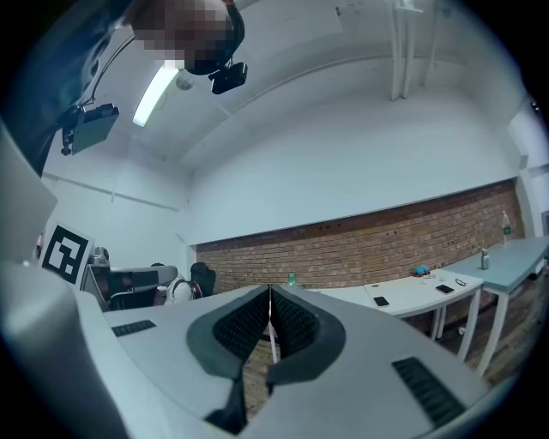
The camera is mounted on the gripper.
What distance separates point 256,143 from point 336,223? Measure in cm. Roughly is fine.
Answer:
162 cm
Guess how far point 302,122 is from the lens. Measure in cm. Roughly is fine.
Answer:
146 cm
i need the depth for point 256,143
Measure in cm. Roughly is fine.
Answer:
180 cm
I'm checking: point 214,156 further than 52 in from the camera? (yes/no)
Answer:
yes
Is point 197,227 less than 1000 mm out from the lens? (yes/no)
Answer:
no
